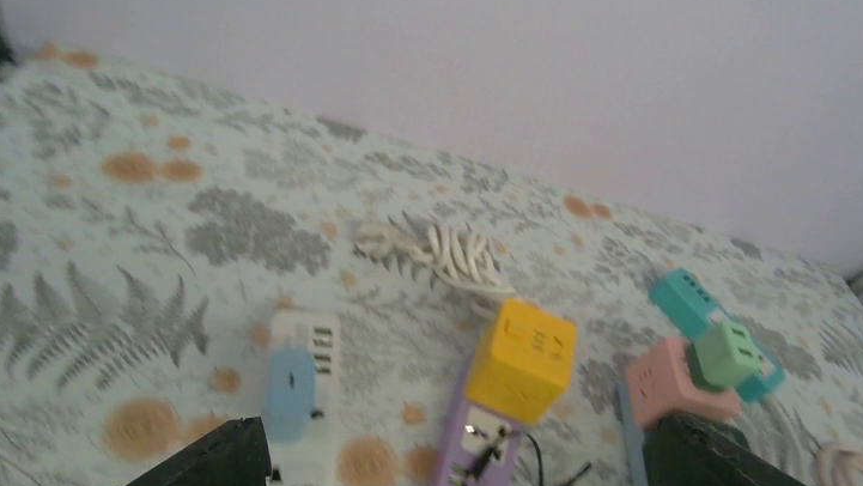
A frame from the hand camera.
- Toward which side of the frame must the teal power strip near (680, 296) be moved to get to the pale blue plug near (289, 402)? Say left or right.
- left
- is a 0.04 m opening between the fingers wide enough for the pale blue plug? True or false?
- true
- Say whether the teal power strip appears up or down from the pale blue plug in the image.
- up
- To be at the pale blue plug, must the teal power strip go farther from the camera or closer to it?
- closer
